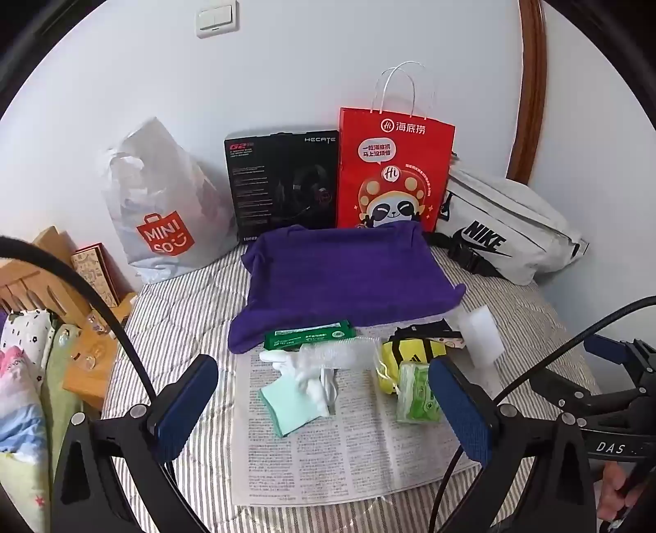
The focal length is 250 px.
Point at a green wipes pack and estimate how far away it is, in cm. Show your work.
Position in the image: (308, 334)
Edge pixels: (263, 344), (355, 330)
Span in the image = √((355 - 263)² + (344 - 330)²) = 93 px
Physical span ≈ 13.2 cm
Distance = focal length · physical span / span in the image = 250 · 13.2 / 93 = 35.5 cm
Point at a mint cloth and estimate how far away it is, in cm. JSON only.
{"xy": [287, 406], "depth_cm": 27.4}
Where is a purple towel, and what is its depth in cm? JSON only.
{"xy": [349, 279], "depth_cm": 44.9}
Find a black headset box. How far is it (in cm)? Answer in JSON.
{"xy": [283, 181], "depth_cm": 44.4}
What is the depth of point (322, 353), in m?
0.31
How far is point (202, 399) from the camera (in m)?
0.09
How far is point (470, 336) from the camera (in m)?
0.31
